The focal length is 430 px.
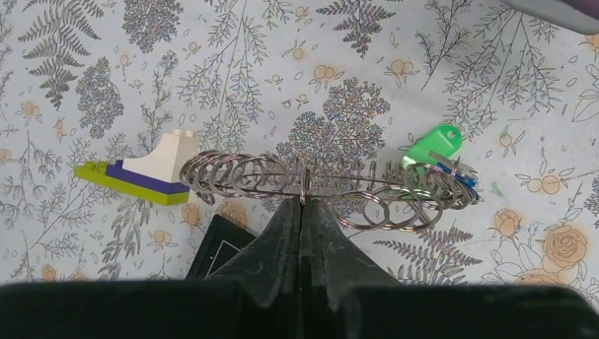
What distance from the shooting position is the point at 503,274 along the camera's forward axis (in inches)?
11.64

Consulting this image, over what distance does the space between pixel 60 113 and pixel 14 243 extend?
0.143m

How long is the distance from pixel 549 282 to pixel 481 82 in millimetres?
147

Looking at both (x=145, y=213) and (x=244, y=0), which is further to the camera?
(x=145, y=213)

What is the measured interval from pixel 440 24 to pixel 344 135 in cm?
10.8

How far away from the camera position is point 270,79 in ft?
1.135

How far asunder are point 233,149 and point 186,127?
50mm

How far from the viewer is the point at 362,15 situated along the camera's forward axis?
0.321 m

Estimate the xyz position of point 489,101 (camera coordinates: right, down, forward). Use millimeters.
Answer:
(136, -48, 295)

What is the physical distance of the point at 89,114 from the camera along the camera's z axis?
0.404m

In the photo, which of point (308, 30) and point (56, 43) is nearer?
point (308, 30)

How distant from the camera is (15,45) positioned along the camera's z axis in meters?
0.431

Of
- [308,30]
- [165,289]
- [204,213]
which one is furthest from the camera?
[204,213]

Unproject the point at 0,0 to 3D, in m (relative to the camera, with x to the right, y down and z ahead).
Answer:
(-0.307, -0.174, 0.436)

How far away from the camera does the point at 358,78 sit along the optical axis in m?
0.323

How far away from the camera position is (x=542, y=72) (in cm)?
28.3

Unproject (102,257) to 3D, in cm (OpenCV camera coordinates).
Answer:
(-18.4, 8.2, 40.4)

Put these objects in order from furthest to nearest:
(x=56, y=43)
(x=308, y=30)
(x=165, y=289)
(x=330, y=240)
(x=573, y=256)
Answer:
(x=56, y=43)
(x=308, y=30)
(x=573, y=256)
(x=330, y=240)
(x=165, y=289)

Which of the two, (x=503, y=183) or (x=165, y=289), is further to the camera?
(x=503, y=183)

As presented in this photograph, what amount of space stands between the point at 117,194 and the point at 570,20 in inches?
14.60

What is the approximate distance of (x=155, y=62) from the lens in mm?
380

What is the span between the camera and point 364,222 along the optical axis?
0.325 meters

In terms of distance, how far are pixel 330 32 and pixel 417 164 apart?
0.124 m
